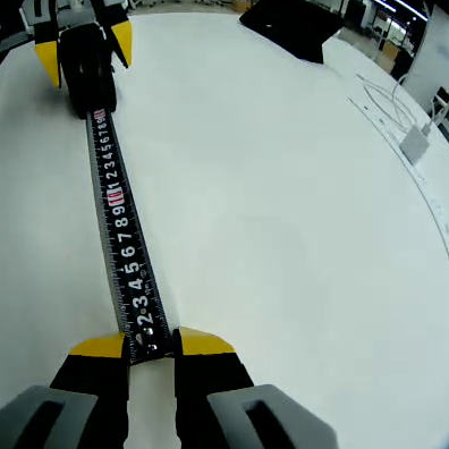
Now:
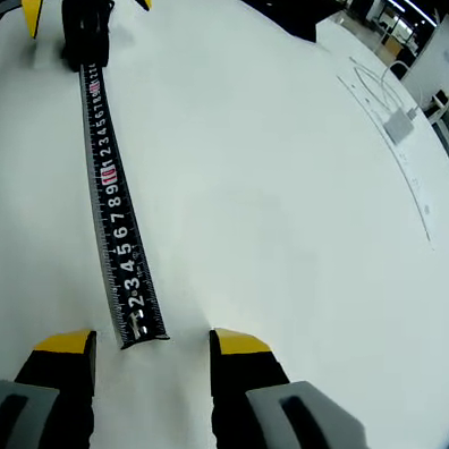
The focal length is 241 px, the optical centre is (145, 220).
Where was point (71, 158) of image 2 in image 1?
[82, 204]
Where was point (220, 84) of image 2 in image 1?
[231, 117]
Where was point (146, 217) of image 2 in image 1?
[161, 266]
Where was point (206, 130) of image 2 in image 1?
[220, 169]
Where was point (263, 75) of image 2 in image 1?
[273, 102]
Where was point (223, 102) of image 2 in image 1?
[236, 136]
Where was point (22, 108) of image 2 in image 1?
[29, 149]
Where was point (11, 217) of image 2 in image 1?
[22, 265]
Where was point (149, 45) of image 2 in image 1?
[156, 79]
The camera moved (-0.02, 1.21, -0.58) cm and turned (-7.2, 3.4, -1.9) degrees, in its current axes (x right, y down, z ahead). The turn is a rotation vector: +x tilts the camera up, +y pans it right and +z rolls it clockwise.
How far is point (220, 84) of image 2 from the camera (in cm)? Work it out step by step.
In image 1: (231, 117)
Lens distortion: too large to triangulate
Depth ≈ 20.7 cm
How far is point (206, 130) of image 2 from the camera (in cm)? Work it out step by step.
In image 1: (220, 169)
Lens distortion: too large to triangulate
Depth ≈ 18.2 cm
